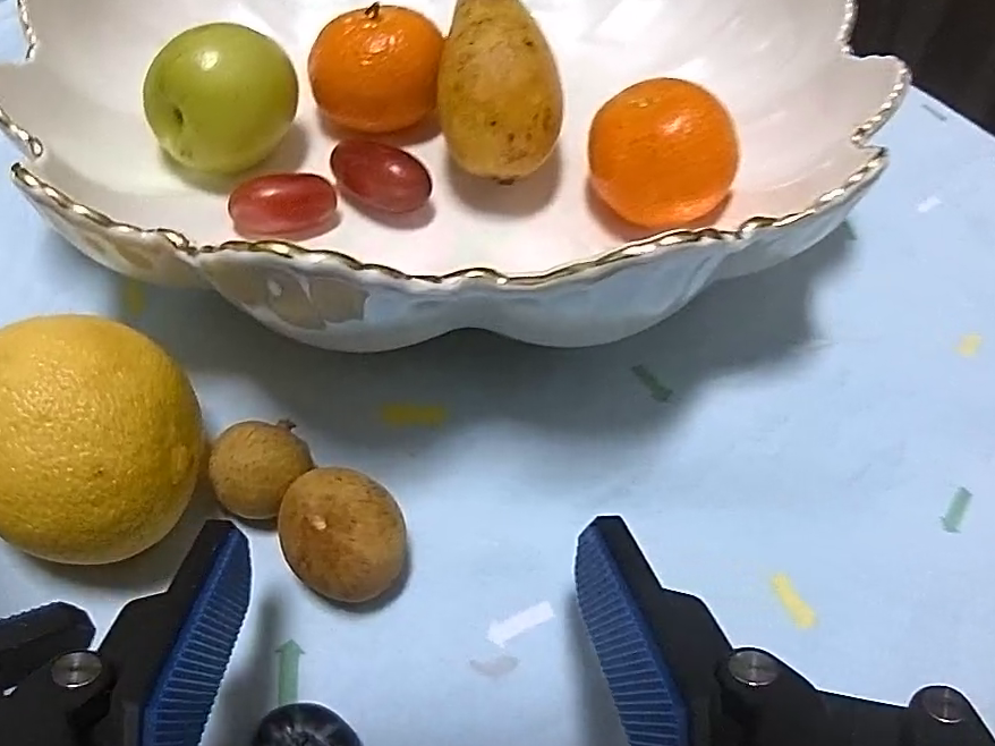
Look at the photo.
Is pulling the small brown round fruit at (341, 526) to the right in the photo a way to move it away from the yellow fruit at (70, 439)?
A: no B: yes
B

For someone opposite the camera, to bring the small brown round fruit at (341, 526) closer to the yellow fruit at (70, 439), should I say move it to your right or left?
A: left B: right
B

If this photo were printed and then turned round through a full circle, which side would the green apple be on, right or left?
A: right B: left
B

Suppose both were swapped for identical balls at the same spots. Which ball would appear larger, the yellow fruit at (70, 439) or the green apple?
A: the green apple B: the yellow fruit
B

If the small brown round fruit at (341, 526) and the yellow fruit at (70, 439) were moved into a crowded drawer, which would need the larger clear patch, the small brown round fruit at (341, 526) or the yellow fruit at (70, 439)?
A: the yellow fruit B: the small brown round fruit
A

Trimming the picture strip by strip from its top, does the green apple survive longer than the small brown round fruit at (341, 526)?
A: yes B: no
B

